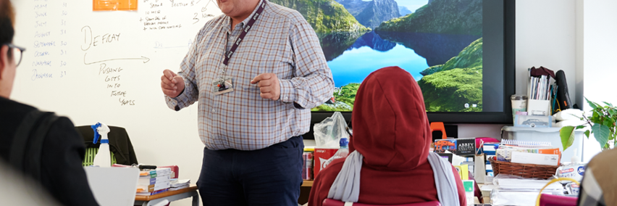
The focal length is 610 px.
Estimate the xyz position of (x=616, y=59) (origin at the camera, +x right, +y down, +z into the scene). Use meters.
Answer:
(1.72, -0.25, 3.46)

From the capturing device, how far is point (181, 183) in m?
2.76

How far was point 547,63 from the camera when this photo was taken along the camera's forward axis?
3681 millimetres

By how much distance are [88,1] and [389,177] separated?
2.84 meters

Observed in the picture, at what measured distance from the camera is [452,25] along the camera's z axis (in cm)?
359

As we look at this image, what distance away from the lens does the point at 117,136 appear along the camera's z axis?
11.3 feet

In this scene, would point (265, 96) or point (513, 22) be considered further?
point (513, 22)

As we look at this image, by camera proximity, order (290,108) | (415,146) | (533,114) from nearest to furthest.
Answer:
1. (415,146)
2. (290,108)
3. (533,114)

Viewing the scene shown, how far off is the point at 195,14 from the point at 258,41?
1.94 metres

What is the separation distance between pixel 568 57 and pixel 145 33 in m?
2.60

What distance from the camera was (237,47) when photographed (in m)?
2.03

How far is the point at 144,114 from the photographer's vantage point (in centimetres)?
390

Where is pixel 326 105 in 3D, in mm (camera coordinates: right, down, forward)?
(103, 14, 3651)

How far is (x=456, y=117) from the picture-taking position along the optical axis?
11.7 feet

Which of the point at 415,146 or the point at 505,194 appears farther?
the point at 505,194

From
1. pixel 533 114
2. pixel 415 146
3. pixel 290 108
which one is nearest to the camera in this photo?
pixel 415 146

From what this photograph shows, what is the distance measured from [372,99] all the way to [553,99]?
2.10 m

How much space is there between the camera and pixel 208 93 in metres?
2.03

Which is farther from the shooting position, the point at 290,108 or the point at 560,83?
the point at 560,83

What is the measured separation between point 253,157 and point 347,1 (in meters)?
1.94

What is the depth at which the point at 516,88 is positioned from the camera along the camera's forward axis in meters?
3.67

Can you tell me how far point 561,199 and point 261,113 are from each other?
915 mm

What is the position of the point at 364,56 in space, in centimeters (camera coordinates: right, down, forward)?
(34, -28, 371)
